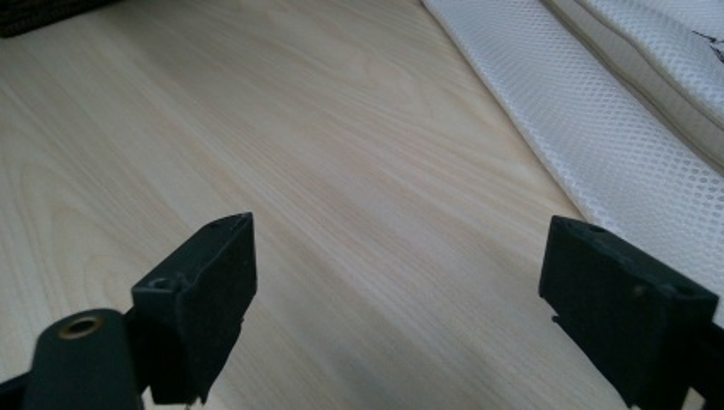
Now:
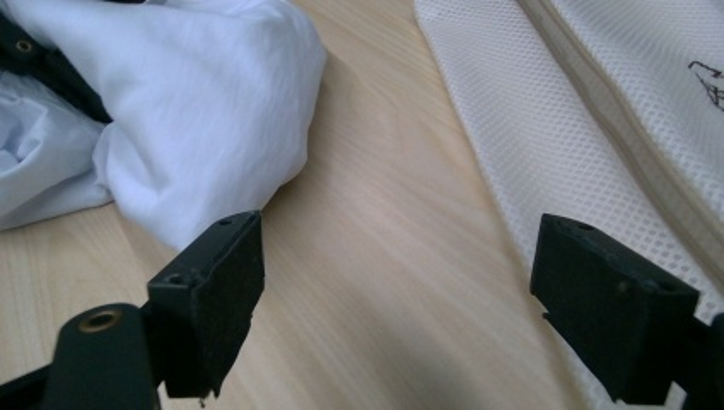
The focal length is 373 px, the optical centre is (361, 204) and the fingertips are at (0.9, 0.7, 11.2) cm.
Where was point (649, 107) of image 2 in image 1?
[675, 57]
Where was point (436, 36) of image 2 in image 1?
[448, 15]
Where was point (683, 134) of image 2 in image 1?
[712, 77]
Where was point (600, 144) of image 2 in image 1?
[626, 98]
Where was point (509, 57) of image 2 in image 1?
[523, 29]
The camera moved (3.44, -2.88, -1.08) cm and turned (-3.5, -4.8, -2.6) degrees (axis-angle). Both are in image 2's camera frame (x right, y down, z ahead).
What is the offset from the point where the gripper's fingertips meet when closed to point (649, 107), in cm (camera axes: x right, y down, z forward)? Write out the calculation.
Match in image 1: (675, 57)
Lens distortion: small
Corrected for the turn = (675, 57) rotated by (3.5, 4.8, 2.6) degrees = (750, 33)
Shift in x = 750 - 649 = 101 px
Pixels from centre = 750 - 361 = 389 px
Depth = (focal length * move right - pixels from centre * move ahead) / shift = (373 * 3.44 - 389 * (-1.08)) / 101 = (1283.12 - (-420.12)) / 101 = 1703.24 / 101 = 16.9 cm
Right of the camera = (x - centre x) * depth / focal length = (649 - 361) * 16.9 / 373 = 13.0 cm
Down from the camera = (y - centre y) * depth / focal length = (107 - 204) * 16.9 / 373 = -4.4 cm
From the fingertips = (right, down, depth) - fingertips = (13.0, -4.4, 16.9) - (0.9, 0.7, 11.2) = (12.1, -5.1, 5.7) cm
Is that point where the fingertips would close? no
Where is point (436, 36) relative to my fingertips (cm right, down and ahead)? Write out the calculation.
Match in image 1: (448, 15)
Lens distortion: small
Corrected for the turn = (448, 15) rotated by (3.5, 4.8, 2.6) degrees = (495, -15)
Shift in x = 495 - 436 = 59 px
Pixels from centre = 495 - 361 = 134 px
Depth = (focal length * move right - pixels from centre * move ahead) / shift = (373 * 3.44 - 134 * (-1.08)) / 59 = (1283.12 - (-144.72)) / 59 = 1427.84 / 59 = 24.2 cm
Right of the camera ~ 4.9 cm
Down from the camera ~ -11.0 cm
From the fingertips = (right, down, depth) - fingertips = (4.9, -11.0, 24.2) - (0.9, 0.7, 11.2) = (4.0, -11.7, 13.0) cm
Is that point where the fingertips would close? no
